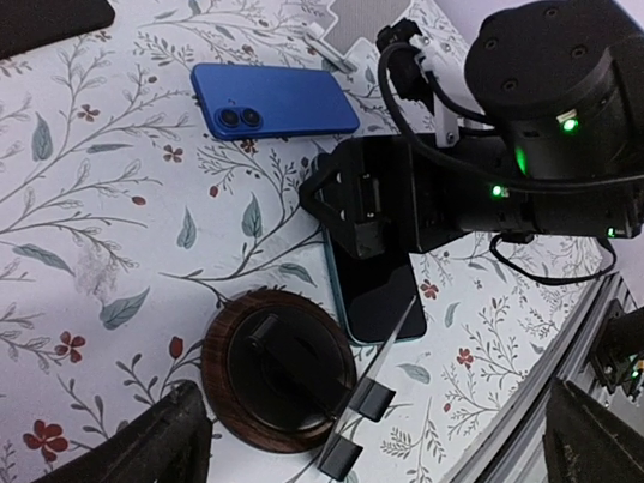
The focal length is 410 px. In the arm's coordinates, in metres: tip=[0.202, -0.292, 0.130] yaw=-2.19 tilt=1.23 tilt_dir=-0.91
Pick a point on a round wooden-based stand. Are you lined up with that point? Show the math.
Round wooden-based stand: pixel (263, 406)
Going straight down, the gripper lands at: (220, 433)
Error right in the image ≈ 0.018 m
Error up in the image ≈ 0.016 m
Image right, in the arm's axes = (cos(yaw), sin(yaw)) = (cos(-2.19), sin(-2.19)) = (-0.580, -0.814)
Image up, in the arm's axes = (-sin(yaw), cos(yaw)) = (0.814, -0.580)
Move = error right · image right + error up · image up = 0.018 · (-0.580, -0.814) + 0.016 · (0.814, -0.580) = (0.003, -0.024) m
Target = tip + move = (0.202, -0.292) + (0.003, -0.024) = (0.205, -0.316) m
Distance to move = √(0.003² + (-0.024)²) = 0.024 m
Lined up (within 0.02 m)? 0.024 ≥ 0.02, so no
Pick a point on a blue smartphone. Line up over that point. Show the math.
Blue smartphone: pixel (247, 101)
Going straight down, the gripper lands at: (220, 433)
Error right in the image ≈ -0.030 m (measured in the arm's xy plane; from this camera angle, the point appears right of the landing spot)
Error up in the image ≈ 0.222 m
Image right, in the arm's axes = (cos(yaw), sin(yaw)) = (cos(-2.19), sin(-2.19)) = (-0.580, -0.814)
Image up, in the arm's axes = (-sin(yaw), cos(yaw)) = (0.814, -0.580)
Move = error right · image right + error up · image up = -0.030 · (-0.580, -0.814) + 0.222 · (0.814, -0.580) = (0.198, -0.104) m
Target = tip + move = (0.202, -0.292) + (0.198, -0.104) = (0.400, -0.396) m
Distance to move = √(0.198² + (-0.104)²) = 0.224 m
Lined up already (within 0.02 m)? 0.224 ≥ 0.02, so no
